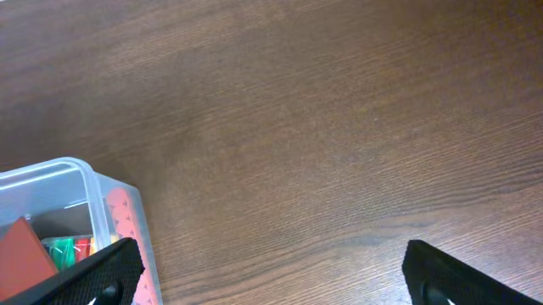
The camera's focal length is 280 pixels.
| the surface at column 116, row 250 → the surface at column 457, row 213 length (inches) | 12.1 |
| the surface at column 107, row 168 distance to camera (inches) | 11.6 |
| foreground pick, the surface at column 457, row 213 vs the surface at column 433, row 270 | surface at column 433, row 270 |
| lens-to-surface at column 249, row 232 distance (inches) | 10.9 |
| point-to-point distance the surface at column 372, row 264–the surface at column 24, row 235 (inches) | 13.2 |
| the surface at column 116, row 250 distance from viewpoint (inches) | 3.2 |
